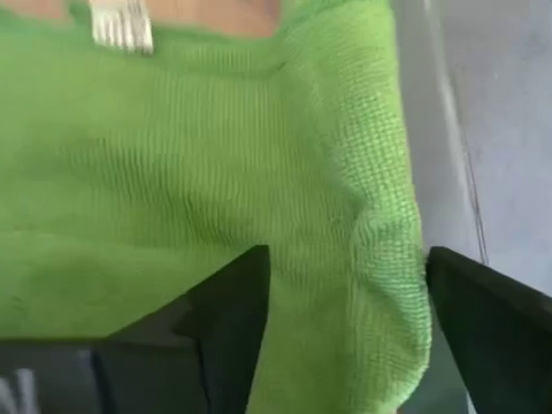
Prompt: Robot, is the lime green towel seen at (132, 165) under 4 cm from your finger tips? (yes/no)
Response: No

Prompt: to reach the small white tag seen at (122, 28) do the jaws go right? (yes/no)
Response: No

Prompt: How far in the gripper's pointing direction does the small white tag seen at (122, 28) lie beyond the fingertips in centimeters? Just the number.
Response: 6.8

